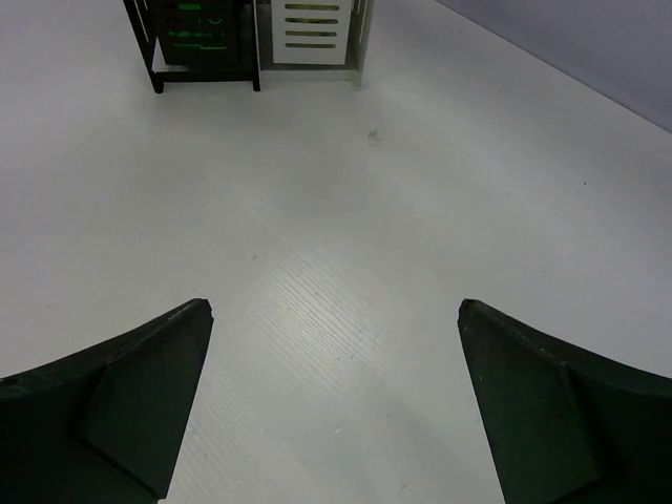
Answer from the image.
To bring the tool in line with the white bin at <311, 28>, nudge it left.
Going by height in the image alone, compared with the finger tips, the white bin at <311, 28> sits higher.
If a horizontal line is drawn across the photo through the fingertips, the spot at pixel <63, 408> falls below it.
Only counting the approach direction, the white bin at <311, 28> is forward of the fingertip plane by 33 centimetres.
